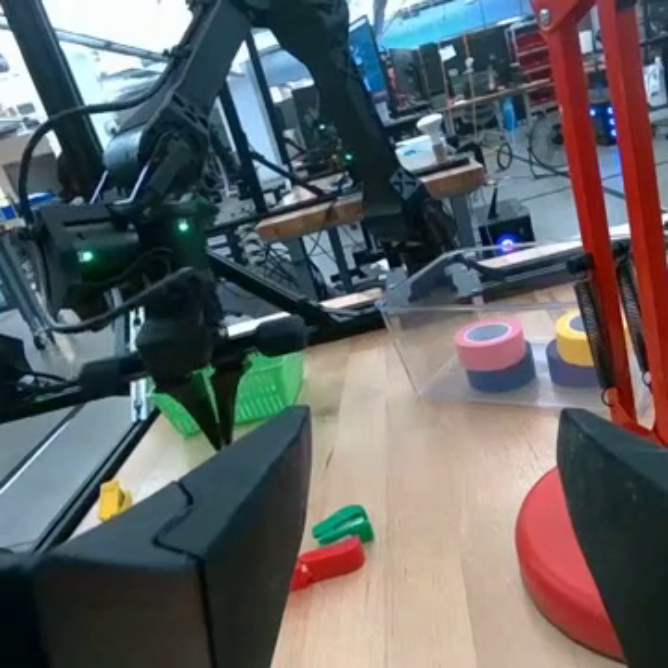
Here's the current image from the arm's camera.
range to the pink tape roll near (490, 342) from gripper tips ... 14.9 inches
the blue tape roll near (507, 379) left-right relation to gripper ... right
